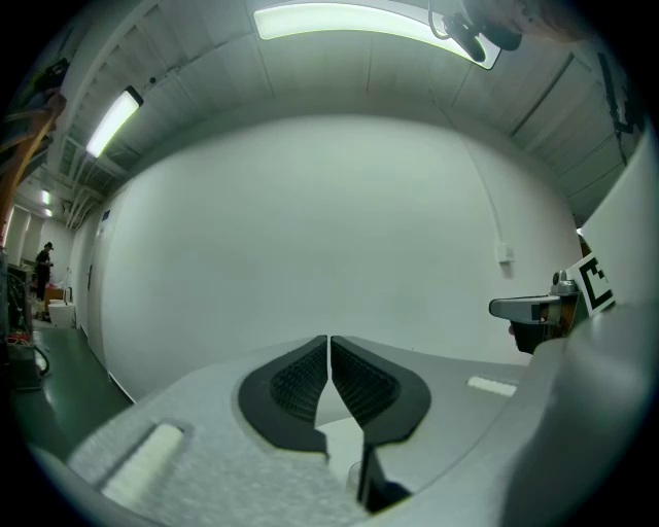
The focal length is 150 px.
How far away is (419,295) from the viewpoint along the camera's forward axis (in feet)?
1.691

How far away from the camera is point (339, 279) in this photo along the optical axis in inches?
21.39

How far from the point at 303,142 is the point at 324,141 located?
0.115m

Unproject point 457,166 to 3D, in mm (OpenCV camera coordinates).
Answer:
(708, -529, 635)

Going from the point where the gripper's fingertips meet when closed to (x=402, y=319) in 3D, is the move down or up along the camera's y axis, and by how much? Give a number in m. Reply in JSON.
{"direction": "down", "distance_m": 0.153}

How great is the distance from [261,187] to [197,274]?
1.620ft

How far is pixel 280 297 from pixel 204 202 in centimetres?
66.6

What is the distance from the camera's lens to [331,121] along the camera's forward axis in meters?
0.735

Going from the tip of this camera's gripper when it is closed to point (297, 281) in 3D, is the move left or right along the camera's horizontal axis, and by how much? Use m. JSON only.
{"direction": "left", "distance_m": 0.126}

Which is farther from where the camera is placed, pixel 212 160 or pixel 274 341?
pixel 212 160

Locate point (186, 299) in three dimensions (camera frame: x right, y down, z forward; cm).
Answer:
(-65.4, 17.3, 55.3)

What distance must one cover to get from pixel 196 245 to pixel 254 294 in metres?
0.414

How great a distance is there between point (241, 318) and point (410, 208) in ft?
2.655

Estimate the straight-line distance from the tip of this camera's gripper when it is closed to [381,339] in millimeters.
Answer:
469

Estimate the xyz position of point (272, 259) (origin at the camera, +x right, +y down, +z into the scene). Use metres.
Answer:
(-0.219, -0.006, 0.571)

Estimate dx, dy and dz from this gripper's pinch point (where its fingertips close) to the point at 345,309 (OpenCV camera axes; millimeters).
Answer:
(46, 112, 410)

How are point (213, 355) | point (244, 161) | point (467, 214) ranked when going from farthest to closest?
point (244, 161) → point (467, 214) → point (213, 355)

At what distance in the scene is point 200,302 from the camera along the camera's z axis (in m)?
0.547

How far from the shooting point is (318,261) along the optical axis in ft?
1.840

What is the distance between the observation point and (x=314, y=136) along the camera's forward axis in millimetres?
709

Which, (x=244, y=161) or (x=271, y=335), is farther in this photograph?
(x=244, y=161)

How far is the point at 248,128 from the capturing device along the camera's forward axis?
776 millimetres

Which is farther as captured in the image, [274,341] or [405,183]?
[405,183]

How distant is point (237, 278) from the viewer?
1.843 ft

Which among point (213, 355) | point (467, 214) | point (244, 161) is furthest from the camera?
point (244, 161)

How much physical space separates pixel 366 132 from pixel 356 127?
7.0 cm

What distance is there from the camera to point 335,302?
1.726 feet
